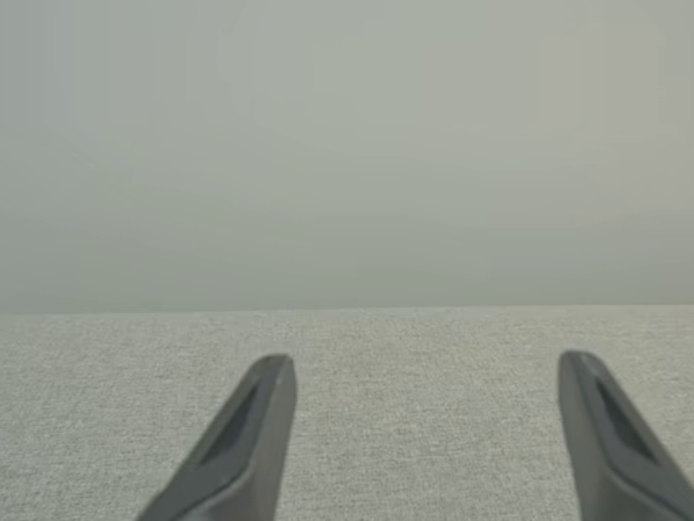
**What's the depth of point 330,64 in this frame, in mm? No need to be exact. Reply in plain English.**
The camera is separated from point 330,64 by 550 mm.

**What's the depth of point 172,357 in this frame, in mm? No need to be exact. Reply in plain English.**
The camera is separated from point 172,357 by 350 mm.

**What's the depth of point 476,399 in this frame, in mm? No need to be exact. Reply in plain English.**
The camera is separated from point 476,399 by 317 mm.

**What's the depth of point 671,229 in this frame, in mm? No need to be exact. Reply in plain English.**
The camera is separated from point 671,229 by 613 mm.

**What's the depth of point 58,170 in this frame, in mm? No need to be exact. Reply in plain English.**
The camera is separated from point 58,170 by 586 mm.

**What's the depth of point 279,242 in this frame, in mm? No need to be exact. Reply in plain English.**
The camera is separated from point 279,242 by 615 mm.

